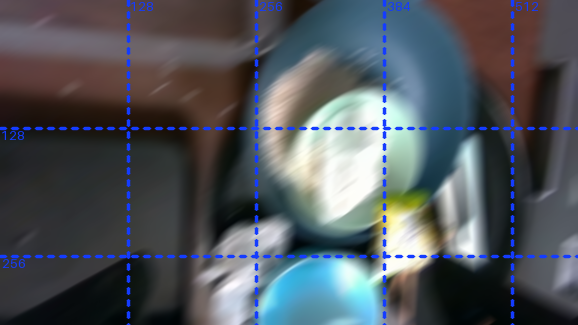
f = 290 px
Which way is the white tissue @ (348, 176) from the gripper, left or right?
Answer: right
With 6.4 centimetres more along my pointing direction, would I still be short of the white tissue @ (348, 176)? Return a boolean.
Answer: true
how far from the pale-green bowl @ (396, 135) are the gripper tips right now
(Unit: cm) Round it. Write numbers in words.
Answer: twenty centimetres
